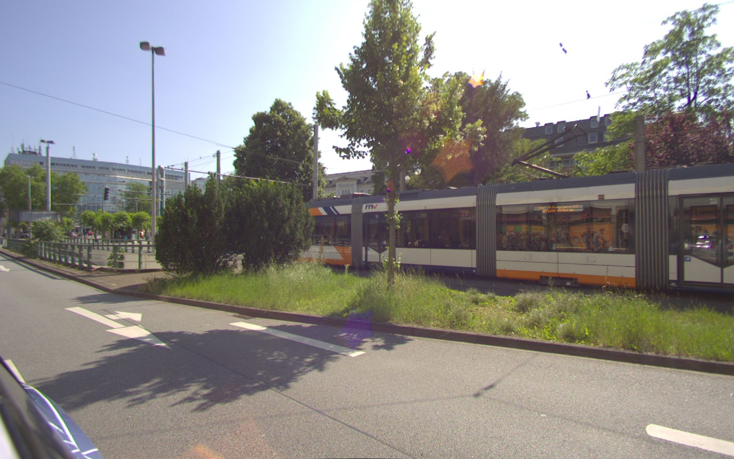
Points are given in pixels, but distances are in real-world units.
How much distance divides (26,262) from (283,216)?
2062cm

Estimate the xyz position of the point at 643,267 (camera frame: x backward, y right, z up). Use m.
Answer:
(-9.98, 7.37, -1.01)

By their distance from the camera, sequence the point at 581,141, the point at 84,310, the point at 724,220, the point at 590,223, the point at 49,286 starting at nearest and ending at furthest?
the point at 84,310 < the point at 724,220 < the point at 590,223 < the point at 49,286 < the point at 581,141

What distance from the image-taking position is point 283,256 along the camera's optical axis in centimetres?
1235

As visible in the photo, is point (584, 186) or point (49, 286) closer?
point (584, 186)

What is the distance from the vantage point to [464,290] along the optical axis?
9704mm

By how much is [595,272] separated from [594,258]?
38 centimetres

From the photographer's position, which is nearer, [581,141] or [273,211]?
[273,211]

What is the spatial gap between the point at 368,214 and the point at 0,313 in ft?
38.9

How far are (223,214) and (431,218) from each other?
7.33 m

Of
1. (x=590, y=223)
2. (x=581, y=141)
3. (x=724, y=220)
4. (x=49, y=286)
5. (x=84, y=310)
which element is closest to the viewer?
(x=84, y=310)

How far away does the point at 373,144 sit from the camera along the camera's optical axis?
28.5 feet

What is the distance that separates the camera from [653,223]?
9828 millimetres

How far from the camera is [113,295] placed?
993cm

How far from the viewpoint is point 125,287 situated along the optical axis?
1083 centimetres

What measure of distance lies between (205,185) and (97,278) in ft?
17.8

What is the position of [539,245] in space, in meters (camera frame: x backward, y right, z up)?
(-12.18, 5.69, -0.53)

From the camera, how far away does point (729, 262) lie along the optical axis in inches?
349

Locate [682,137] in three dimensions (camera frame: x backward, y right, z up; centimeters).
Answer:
(-1996, 1683, 462)

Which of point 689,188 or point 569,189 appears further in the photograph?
point 569,189

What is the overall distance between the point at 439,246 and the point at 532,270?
11.3 feet

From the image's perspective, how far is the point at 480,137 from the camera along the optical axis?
8.40 meters

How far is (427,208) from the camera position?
14.6 m
